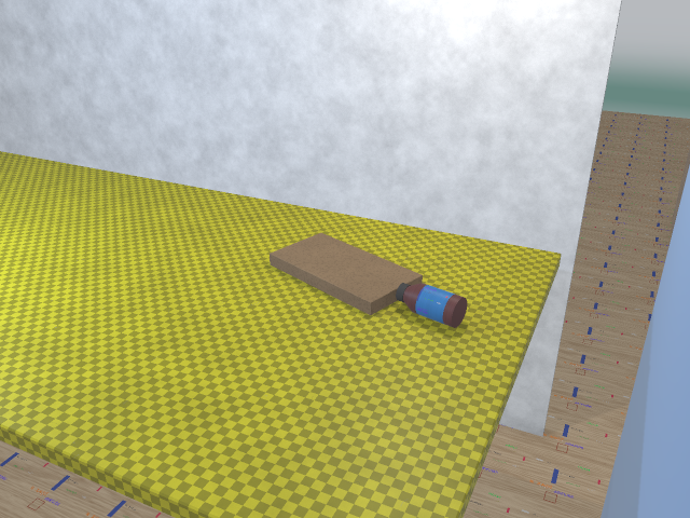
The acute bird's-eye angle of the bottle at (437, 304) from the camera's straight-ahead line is 52°.
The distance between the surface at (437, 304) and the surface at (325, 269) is 22.5 cm.
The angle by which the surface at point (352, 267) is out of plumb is 90°.
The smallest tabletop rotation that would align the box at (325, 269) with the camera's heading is 45°.
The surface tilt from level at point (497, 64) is 90°.
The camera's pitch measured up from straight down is 63°.
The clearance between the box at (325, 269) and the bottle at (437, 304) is 0.9 cm.
